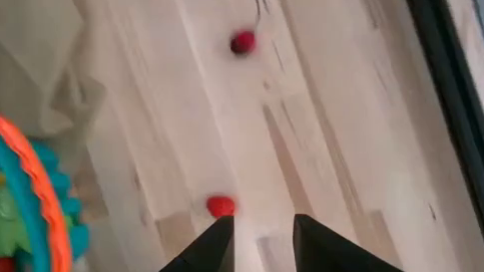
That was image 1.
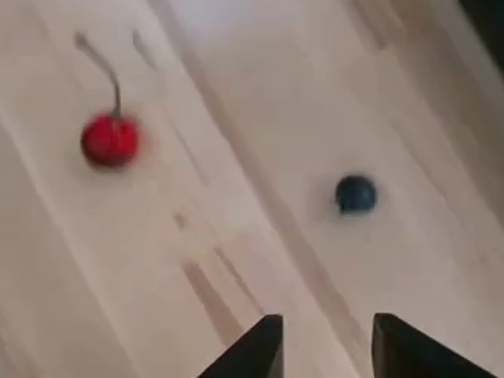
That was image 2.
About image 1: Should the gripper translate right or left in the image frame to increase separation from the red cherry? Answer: right
